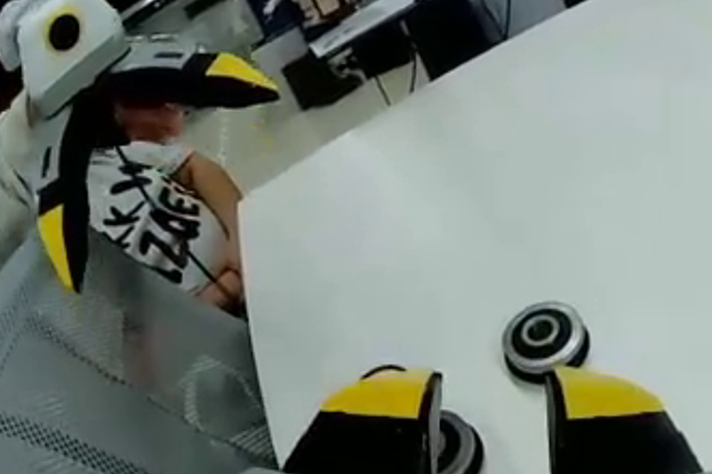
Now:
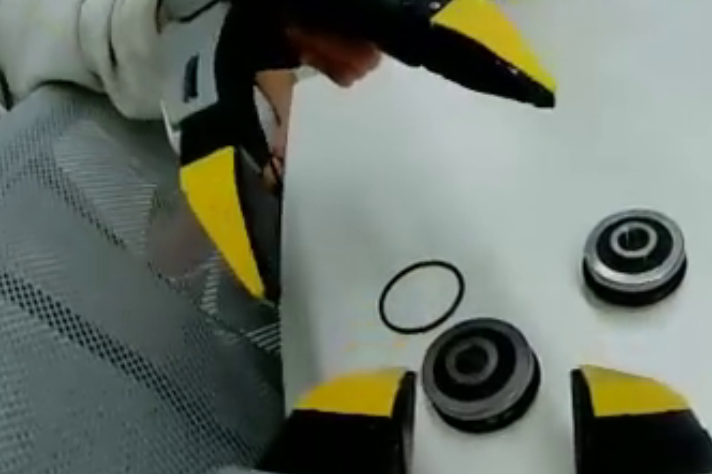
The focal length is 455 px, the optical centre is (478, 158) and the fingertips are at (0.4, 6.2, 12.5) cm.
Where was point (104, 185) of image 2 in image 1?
[90, 328]
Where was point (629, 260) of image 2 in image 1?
[538, 348]
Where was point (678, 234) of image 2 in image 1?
[578, 320]
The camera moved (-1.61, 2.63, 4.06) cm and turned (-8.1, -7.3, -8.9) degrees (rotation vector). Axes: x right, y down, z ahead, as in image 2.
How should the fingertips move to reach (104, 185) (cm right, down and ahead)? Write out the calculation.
Same point in image 1: (90, 328)
Lens distortion: too large to triangulate
Depth by eye ≈ 20.5 cm
Right of the camera ≈ -22.5 cm
Down from the camera ≈ 1.6 cm
From the fingertips = (right, down, depth) - fingertips = (-22.5, 1.6, 20.5) - (0.4, 6.2, 12.5) = (-22.9, -4.6, 8.0) cm
Would the fingertips close on that exact spot? no
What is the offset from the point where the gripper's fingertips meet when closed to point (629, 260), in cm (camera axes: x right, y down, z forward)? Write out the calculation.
Same point in image 1: (538, 348)
Lens distortion: too large to triangulate
Depth by eye ≈ 16.6 cm
Right of the camera ≈ 5.8 cm
Down from the camera ≈ 4.0 cm
From the fingertips = (right, down, depth) - fingertips = (5.8, 4.0, 16.6) - (0.4, 6.2, 12.5) = (5.4, -2.2, 4.1) cm
Would the fingertips close on that exact spot? no
